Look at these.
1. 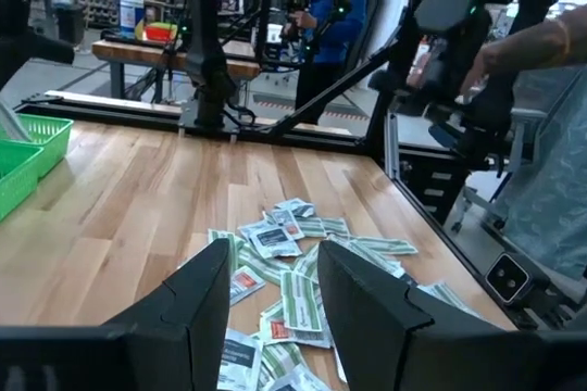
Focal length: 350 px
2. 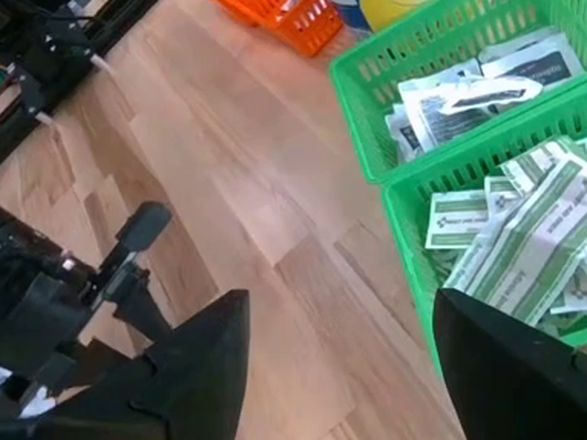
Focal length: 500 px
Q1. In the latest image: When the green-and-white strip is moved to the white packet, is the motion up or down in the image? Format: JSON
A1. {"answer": "up"}

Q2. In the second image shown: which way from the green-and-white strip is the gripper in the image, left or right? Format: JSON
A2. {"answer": "left"}

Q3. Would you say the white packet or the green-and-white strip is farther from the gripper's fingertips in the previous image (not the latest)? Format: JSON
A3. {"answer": "green-and-white strip"}

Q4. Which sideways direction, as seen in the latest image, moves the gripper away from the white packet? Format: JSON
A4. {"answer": "left"}

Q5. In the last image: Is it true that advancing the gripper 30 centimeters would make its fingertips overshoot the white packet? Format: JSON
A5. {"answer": true}

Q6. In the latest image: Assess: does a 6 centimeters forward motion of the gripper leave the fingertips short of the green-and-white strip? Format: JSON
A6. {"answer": true}

